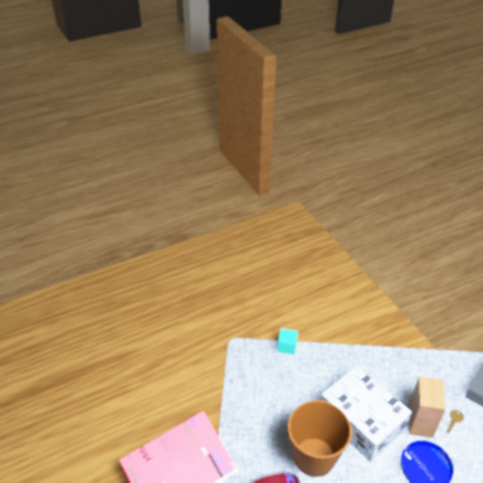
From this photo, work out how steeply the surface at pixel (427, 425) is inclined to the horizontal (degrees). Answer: 90 degrees
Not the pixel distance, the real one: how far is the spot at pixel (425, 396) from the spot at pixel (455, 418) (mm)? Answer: 106 millimetres
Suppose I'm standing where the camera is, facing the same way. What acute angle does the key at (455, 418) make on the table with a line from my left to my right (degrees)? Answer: 43 degrees
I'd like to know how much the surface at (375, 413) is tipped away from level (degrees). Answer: 0 degrees
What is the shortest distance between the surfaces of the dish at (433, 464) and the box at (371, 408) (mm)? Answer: 19 millimetres
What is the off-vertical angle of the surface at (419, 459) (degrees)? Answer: 90 degrees
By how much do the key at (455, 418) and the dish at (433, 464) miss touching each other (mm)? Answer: 33 millimetres
